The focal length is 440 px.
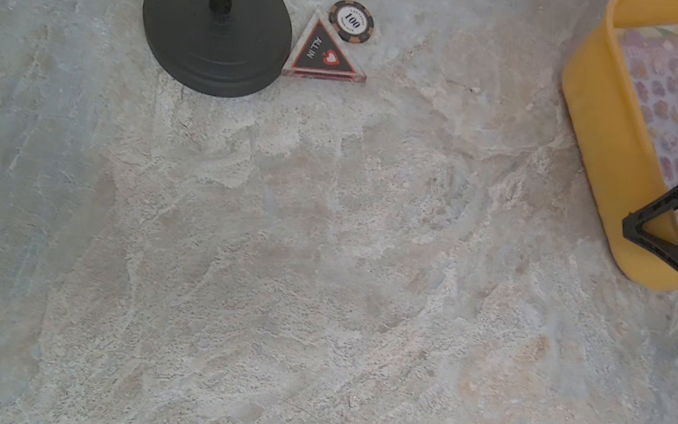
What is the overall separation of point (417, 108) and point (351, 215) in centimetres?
11.1

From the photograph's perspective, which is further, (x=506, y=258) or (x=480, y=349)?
(x=506, y=258)

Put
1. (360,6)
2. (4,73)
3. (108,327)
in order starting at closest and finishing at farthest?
(108,327), (4,73), (360,6)

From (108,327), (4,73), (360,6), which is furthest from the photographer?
(360,6)

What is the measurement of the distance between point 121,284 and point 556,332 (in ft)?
1.041

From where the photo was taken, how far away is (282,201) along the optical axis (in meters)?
0.318

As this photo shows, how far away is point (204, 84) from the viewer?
329 millimetres

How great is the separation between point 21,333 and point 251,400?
14.0 centimetres

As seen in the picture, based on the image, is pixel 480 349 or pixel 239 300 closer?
pixel 239 300

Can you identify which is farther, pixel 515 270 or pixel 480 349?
pixel 515 270

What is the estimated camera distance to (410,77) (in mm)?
390

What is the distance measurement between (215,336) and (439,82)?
0.890 ft

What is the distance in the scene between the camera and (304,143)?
34.1 centimetres

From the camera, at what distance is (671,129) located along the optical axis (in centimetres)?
42.0

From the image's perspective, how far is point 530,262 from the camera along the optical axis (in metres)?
0.352

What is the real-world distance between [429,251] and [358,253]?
5.7 cm

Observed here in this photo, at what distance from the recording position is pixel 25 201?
0.273m

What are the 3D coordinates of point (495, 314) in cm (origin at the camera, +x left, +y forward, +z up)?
(-11.8, 32.8, -7.5)

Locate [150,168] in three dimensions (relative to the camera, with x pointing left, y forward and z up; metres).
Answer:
(0.130, 0.303, 0.026)

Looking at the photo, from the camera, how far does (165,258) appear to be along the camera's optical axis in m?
0.281

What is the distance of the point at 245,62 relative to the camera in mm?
336

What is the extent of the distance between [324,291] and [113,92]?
0.648 ft

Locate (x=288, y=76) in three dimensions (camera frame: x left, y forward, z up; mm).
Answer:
(41, 360, 95)
